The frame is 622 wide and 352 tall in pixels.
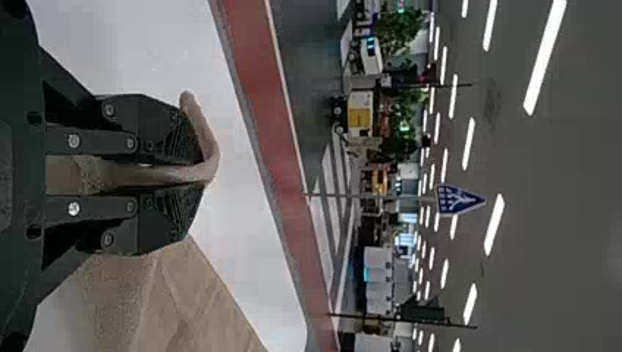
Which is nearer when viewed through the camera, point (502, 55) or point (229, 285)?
point (229, 285)

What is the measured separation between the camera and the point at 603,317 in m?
2.652

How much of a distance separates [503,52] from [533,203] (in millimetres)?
2542

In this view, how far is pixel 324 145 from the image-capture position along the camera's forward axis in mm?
5095

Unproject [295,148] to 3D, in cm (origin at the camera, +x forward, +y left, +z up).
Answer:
(363.2, 17.8, 29.5)

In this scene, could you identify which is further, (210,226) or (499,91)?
(499,91)

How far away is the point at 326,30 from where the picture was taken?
5092 millimetres

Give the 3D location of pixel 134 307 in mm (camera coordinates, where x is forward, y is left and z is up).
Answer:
(327, 184, -138)

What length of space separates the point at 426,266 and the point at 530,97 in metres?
7.694

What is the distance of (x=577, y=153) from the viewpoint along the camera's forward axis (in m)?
2.949

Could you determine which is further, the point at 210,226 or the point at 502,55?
the point at 502,55

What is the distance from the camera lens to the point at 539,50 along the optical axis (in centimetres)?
377.0

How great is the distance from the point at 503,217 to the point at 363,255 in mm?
4555

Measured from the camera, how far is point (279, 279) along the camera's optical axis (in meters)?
0.770

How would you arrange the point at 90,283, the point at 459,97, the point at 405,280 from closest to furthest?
1. the point at 90,283
2. the point at 459,97
3. the point at 405,280

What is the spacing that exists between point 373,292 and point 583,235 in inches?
258.01

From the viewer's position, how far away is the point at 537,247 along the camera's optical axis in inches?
147.48

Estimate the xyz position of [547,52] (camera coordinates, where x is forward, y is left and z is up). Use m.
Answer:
(3.449, -2.597, 1.347)

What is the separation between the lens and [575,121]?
295.8 centimetres

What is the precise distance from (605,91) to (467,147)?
176.89 inches

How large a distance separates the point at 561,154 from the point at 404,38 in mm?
6452

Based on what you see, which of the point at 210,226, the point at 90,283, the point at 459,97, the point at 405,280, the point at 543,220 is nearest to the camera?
the point at 90,283

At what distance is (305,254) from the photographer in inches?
161.20
